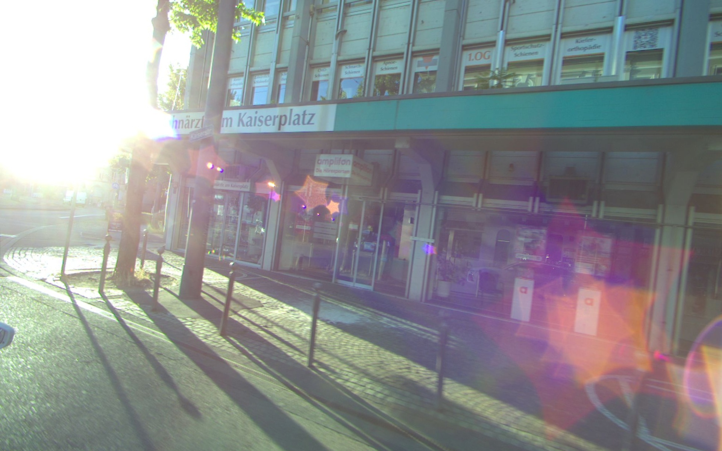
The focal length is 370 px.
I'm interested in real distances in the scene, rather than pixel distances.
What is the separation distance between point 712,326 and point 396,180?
25.3 ft

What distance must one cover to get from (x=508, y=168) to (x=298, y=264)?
670cm

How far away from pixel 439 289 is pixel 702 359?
16.8 ft

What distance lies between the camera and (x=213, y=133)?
20.5 feet

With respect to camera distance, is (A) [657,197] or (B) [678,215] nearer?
(B) [678,215]

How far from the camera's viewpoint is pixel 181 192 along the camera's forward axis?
13.2 meters

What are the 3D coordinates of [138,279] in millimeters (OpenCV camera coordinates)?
(-4412, 834, 7314)

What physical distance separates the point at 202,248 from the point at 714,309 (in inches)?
423

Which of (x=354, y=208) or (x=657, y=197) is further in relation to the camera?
(x=354, y=208)

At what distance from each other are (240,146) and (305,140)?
6.85 feet

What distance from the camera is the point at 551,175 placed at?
8191 millimetres

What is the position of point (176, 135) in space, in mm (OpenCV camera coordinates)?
(-4940, -2560, 9831)

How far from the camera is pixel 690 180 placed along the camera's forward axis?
632 centimetres

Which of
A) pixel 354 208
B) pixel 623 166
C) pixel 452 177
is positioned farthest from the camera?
pixel 354 208

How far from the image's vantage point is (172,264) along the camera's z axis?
10.3 meters

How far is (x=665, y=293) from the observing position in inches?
263

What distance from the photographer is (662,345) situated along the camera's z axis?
21.8ft

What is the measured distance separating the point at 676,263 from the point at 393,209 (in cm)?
968

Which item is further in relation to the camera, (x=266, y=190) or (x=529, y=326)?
(x=266, y=190)

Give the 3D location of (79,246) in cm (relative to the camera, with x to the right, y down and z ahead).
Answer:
(-921, 33, 1205)

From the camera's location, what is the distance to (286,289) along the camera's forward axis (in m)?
8.54

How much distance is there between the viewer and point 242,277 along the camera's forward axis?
31.0 feet

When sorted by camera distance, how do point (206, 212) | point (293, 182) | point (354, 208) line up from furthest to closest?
point (354, 208), point (293, 182), point (206, 212)
